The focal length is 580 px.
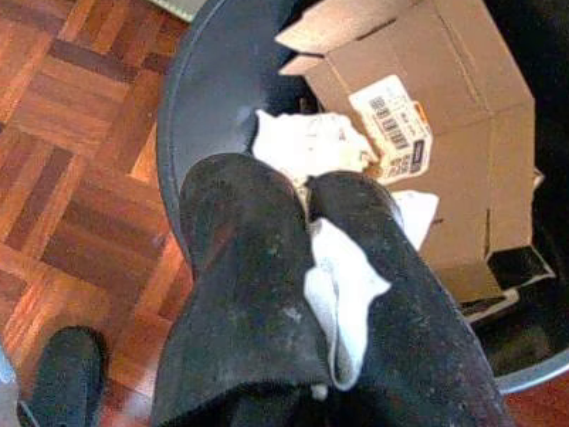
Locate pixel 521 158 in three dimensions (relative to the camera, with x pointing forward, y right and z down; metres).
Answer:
(0.372, 0.156, -0.036)

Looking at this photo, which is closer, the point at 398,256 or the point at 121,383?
the point at 398,256

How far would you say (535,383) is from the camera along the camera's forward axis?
0.291 meters

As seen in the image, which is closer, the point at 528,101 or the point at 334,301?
the point at 334,301

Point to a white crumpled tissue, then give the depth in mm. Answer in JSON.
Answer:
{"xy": [339, 277], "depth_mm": 66}

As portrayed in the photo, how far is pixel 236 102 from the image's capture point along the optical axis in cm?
44.3

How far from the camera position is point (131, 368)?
64.7 cm

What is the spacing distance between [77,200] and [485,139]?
489mm

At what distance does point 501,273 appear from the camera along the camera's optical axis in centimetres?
37.9

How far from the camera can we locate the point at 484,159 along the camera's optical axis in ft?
1.292

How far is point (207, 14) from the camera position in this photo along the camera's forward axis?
345 millimetres

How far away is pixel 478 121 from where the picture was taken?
407 mm

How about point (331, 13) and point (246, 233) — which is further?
point (331, 13)

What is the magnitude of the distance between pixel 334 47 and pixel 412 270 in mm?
400

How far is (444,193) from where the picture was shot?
40.9cm

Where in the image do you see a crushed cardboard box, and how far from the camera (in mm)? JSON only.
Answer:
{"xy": [436, 97], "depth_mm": 419}

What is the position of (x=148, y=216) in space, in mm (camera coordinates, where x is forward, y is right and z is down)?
(675, -160, 3)

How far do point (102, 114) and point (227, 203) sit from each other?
67.7cm

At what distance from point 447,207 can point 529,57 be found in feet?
0.400
